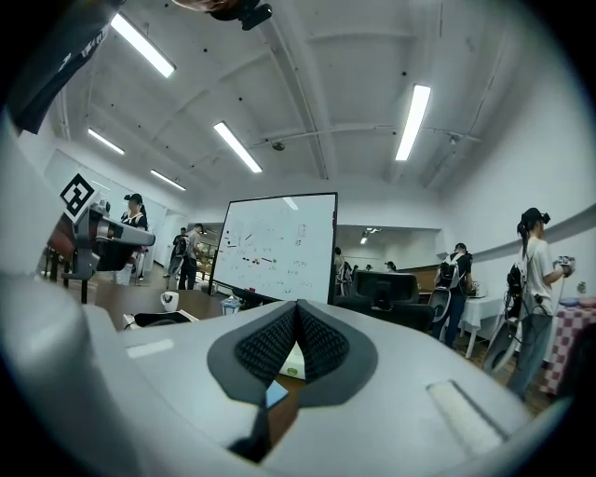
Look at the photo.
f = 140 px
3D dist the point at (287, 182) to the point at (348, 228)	2.05 metres.
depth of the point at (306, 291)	0.95 metres.
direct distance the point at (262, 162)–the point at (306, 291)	3.47 metres.
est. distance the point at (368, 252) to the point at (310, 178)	2.94 metres.
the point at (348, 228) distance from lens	3.16 metres.
